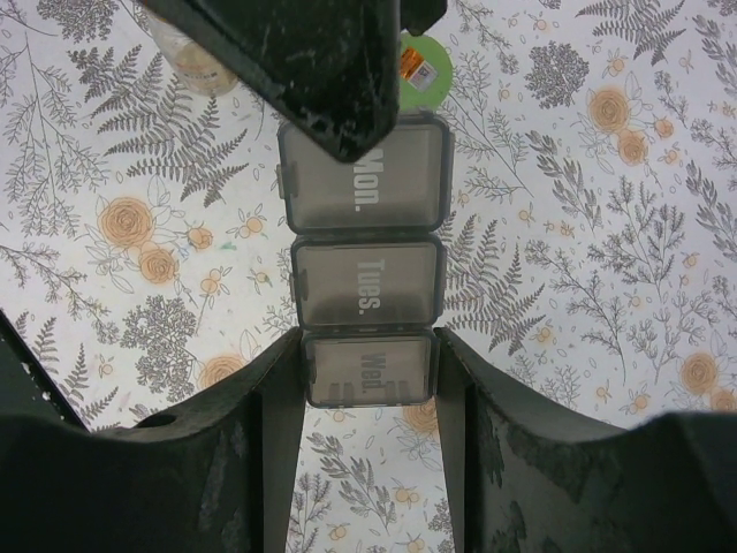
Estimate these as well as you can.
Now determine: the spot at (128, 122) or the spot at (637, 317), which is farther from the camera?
spot at (637, 317)
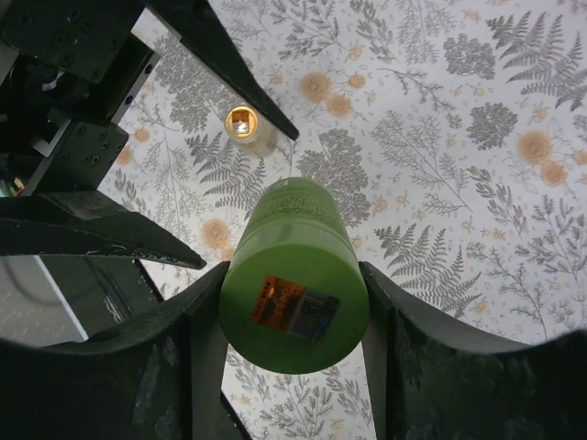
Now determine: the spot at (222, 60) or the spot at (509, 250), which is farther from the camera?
spot at (509, 250)
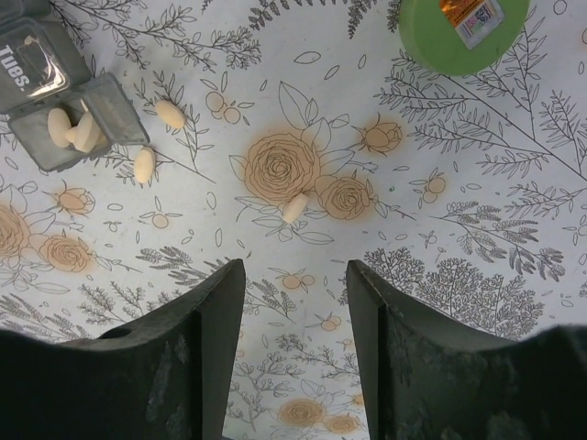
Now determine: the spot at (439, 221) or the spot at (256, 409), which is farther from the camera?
spot at (256, 409)
